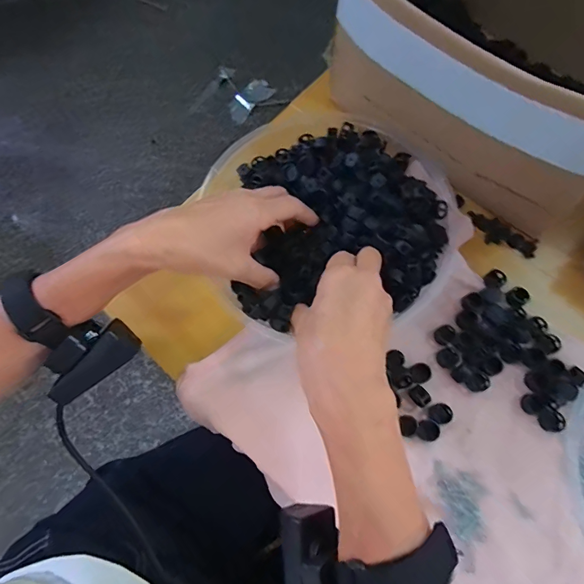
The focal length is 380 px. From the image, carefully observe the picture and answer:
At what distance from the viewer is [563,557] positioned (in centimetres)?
28.5

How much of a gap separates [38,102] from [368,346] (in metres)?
1.270

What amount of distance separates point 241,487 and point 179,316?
0.651 feet

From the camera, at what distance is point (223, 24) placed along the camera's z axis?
1.140 m

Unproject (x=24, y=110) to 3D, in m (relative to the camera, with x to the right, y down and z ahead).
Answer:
(-0.750, -0.510, 1.077)

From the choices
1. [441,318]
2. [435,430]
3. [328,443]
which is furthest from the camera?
[441,318]

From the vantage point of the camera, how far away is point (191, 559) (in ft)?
1.281

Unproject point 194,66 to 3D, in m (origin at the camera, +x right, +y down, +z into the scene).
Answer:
(-0.291, -0.675, 1.147)

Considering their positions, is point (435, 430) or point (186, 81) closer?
point (435, 430)

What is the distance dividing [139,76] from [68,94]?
205mm

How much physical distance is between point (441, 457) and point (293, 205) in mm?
240

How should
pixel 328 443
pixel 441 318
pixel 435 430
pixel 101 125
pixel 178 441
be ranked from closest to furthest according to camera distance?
pixel 328 443
pixel 435 430
pixel 441 318
pixel 178 441
pixel 101 125

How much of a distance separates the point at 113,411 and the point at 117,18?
1183 mm

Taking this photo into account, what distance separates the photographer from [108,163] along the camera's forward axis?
104.3 centimetres

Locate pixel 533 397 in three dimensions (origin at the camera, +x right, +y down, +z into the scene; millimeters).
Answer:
(200, 88, 318)

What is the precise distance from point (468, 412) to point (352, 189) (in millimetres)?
216

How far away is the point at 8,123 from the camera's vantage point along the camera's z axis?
1.065 m

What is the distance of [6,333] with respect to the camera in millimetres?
275

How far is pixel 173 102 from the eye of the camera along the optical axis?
111.6 centimetres

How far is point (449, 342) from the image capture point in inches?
13.23

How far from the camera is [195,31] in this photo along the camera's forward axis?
3.787 ft

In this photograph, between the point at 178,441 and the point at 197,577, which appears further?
the point at 178,441

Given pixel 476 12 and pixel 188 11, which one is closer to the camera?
pixel 476 12
